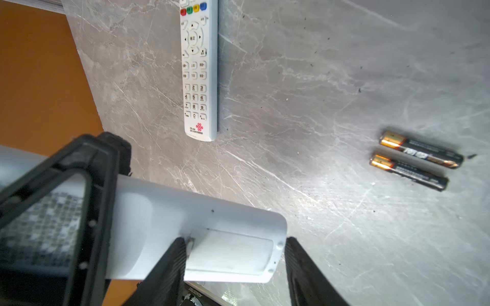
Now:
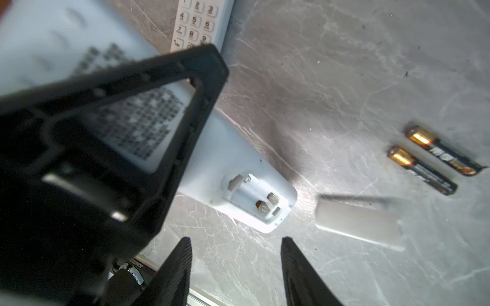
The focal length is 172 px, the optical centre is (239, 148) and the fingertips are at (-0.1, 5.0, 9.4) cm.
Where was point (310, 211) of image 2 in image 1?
[322, 226]
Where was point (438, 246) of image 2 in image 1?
[465, 247]
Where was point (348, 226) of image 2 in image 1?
[361, 236]
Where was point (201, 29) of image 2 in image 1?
[199, 102]
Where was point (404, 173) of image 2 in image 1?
[393, 176]
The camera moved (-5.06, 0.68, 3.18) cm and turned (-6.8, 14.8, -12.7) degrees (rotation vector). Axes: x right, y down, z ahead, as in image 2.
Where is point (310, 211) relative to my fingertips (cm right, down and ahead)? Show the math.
In image 1: (322, 226)
Lens distortion: small
With the camera's turn undone = (322, 226) rotated by (6.8, -14.8, 12.7) degrees = (256, 208)
Disparity in x = 256 − 310 = -54 px
Pixels from centre = 256 − 239 = 17 px
Depth = (focal length × move right − pixels from centre × move ahead) ÷ disparity = (172 × (-5.06) − 17 × 3.18) ÷ (-54) = (-870.32 − 54.06) ÷ (-54) = -924.38 ÷ (-54) = 17.1 cm
Right of the camera ≈ 7.0 cm
Down from the camera ≈ 5.8 cm
Offset = (right, down, depth) − fingertips = (7.0, 5.8, 17.1) − (-0.1, 5.0, 9.4) = (7.1, 0.8, 7.7) cm
Between the fingers? no
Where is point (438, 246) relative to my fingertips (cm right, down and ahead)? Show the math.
In image 1: (465, 247)
Lens distortion: small
With the camera's turn undone = (465, 247) rotated by (6.8, -14.8, 12.7) degrees = (348, 234)
Disparity in x = 348 − 438 = -90 px
Pixels from centre = 348 − 239 = 109 px
Depth = (focal length × move right − pixels from centre × move ahead) ÷ disparity = (172 × (-5.06) − 109 × 3.18) ÷ (-90) = (-870.32 − 346.62) ÷ (-90) = -1216.94 ÷ (-90) = 13.5 cm
Right of the camera ≈ 15.7 cm
Down from the camera ≈ 7.2 cm
Offset = (right, down, depth) − fingertips = (15.7, 7.2, 13.5) − (-0.1, 5.0, 9.4) = (15.8, 2.2, 4.1) cm
Between the fingers? no
